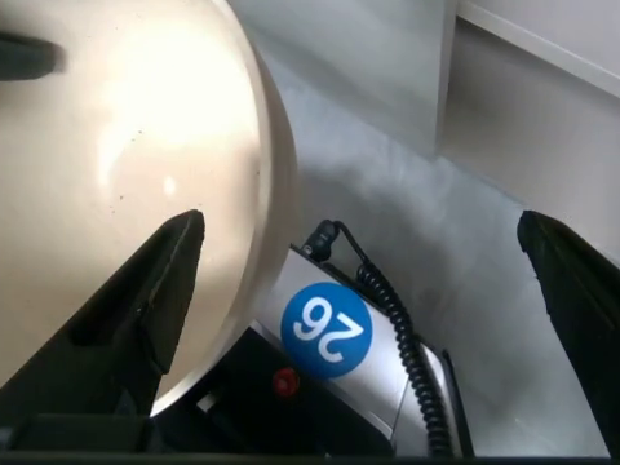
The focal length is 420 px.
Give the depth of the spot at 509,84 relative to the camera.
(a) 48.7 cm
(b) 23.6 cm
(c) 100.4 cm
a
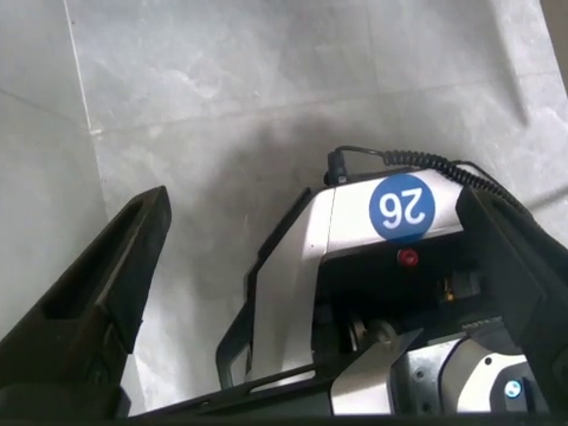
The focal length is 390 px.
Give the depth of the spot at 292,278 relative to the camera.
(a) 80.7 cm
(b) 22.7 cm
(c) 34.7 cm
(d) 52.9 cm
d
